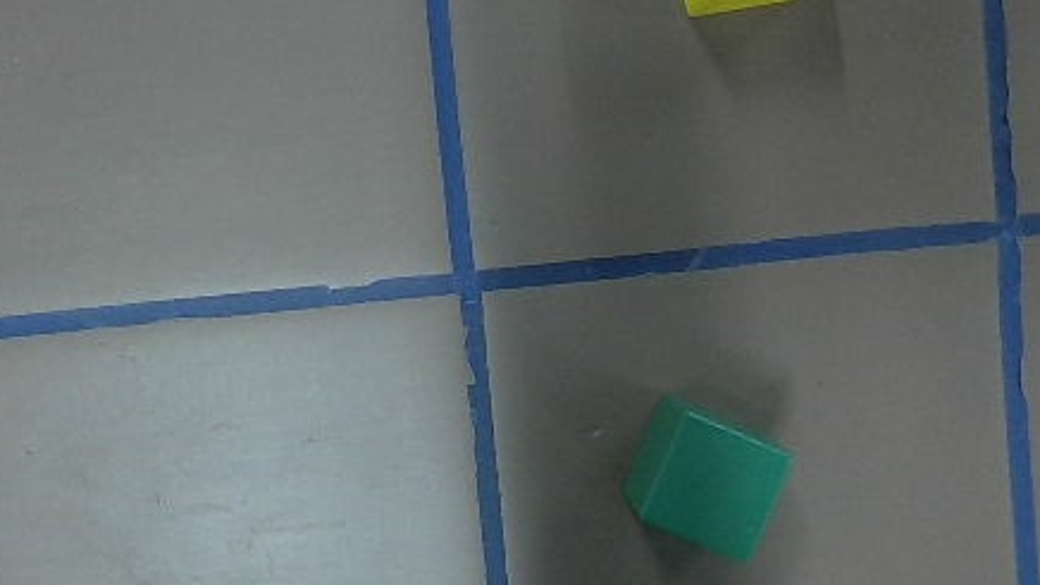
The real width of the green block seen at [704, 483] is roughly 2.3 inches.
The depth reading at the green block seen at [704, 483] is 18.0 inches.
